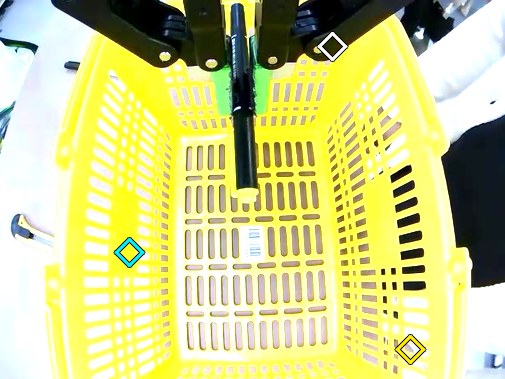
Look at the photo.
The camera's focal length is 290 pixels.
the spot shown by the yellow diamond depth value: 6.7 inches
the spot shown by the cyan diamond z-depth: 9.2 inches
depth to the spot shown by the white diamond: 3.7 inches
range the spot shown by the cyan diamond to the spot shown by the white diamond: 8.7 inches
